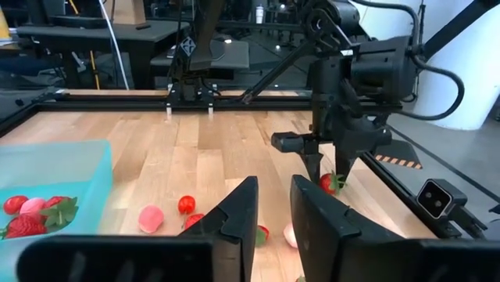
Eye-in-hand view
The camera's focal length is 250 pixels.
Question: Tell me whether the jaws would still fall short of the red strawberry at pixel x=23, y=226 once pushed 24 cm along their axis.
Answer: No

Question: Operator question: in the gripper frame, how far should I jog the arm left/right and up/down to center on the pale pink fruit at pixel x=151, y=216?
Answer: The alignment correction needed for the pale pink fruit at pixel x=151, y=216 in the tool frame is 13.6 cm to the left and 13.8 cm down.

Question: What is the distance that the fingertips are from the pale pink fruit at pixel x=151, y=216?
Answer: The gap from the gripper tips to the pale pink fruit at pixel x=151, y=216 is around 25.7 cm.

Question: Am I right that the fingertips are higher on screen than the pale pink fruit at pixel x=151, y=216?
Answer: Yes.

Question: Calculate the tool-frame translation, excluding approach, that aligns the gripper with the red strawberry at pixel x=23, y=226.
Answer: The sideways and vertical offset from the gripper's axis to the red strawberry at pixel x=23, y=226 is 26.9 cm to the left and 13.0 cm down.

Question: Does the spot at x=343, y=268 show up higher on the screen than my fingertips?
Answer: No.

